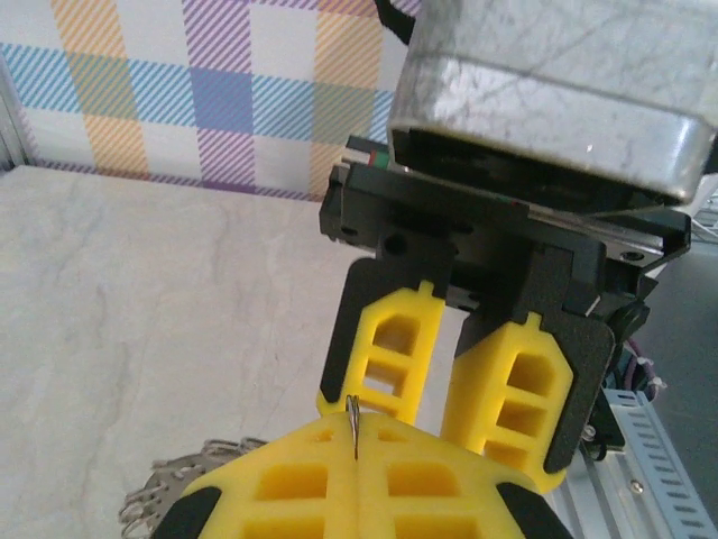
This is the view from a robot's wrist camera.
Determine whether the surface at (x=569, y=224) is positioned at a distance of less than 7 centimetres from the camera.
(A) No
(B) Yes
(A) No
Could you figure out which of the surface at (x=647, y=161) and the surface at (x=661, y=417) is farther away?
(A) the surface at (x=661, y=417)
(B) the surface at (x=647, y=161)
(A) the surface at (x=661, y=417)
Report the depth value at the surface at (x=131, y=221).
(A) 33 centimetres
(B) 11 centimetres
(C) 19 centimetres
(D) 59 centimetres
(D) 59 centimetres
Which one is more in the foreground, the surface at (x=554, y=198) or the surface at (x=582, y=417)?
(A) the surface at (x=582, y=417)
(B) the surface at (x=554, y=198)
(B) the surface at (x=554, y=198)
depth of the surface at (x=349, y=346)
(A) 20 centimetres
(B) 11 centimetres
(B) 11 centimetres
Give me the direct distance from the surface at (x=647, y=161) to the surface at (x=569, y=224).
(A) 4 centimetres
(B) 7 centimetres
(B) 7 centimetres
